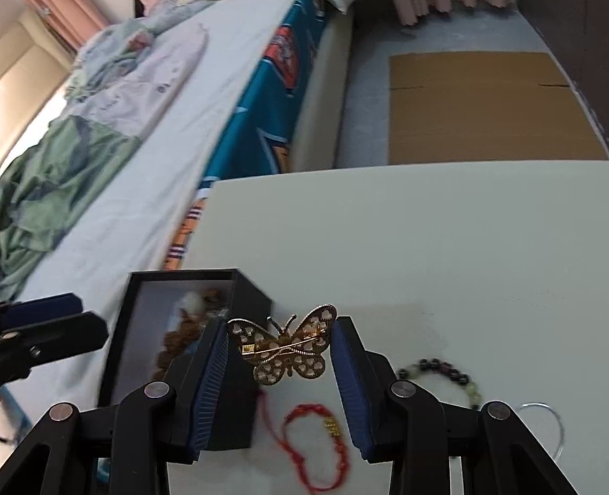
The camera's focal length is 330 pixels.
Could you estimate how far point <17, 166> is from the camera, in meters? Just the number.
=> 0.483
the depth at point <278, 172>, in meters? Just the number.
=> 0.490
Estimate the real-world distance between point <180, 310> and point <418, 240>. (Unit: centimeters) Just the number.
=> 19.2
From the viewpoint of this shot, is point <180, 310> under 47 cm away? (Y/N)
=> Y.
